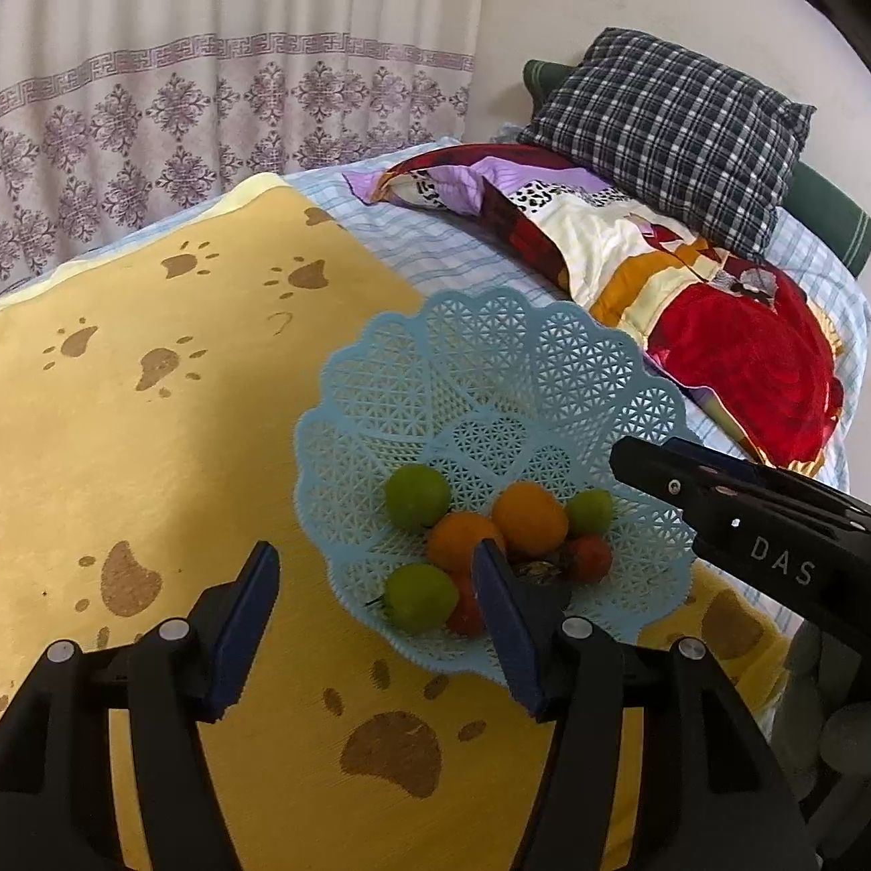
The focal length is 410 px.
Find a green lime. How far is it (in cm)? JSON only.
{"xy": [421, 597], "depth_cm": 14.9}
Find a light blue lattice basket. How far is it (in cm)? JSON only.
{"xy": [488, 362], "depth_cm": 25.1}
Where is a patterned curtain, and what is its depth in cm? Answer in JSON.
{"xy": [79, 148], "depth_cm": 45.3}
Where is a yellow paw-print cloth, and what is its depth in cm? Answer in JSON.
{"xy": [112, 436], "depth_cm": 23.7}
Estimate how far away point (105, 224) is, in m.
0.570
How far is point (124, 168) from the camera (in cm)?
51.0
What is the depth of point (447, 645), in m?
0.152
